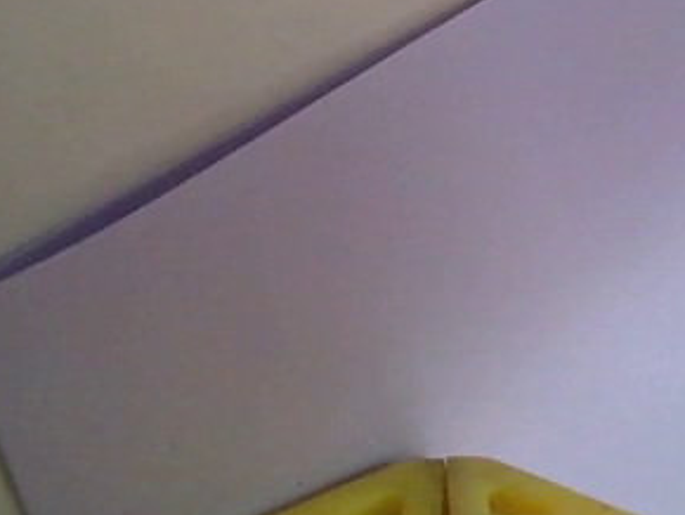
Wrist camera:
Q: i need the depth for the spot at (683, 412)
Options: 6.4 inches | 4.2 inches
A: 6.4 inches
Q: i need the depth for the spot at (90, 421)
Options: 1.6 inches | 2.5 inches
A: 2.5 inches
Q: i need the depth for the spot at (303, 442)
Options: 1.5 inches | 3.3 inches
A: 3.3 inches
Q: i need the depth for the spot at (433, 20)
Options: 1.8 inches | 1.1 inches | 5.0 inches | 3.0 inches
A: 3.0 inches
Q: i need the depth for the spot at (475, 464)
Options: 6.3 inches | 3.5 inches
A: 3.5 inches
Q: i need the depth for the spot at (445, 438)
Options: 4.0 inches | 1.0 inches | 2.5 inches | 1.6 inches
A: 4.0 inches
Q: i need the depth for the spot at (575, 445)
Options: 3.5 inches | 2.4 inches | 5.1 inches | 1.6 inches
A: 5.1 inches
Q: Estimate how far the spot at (303, 442) lies from the spot at (683, 412) in the physical scene.
Options: 6.7 inches | 4.1 inches | 11.1 inches
A: 4.1 inches
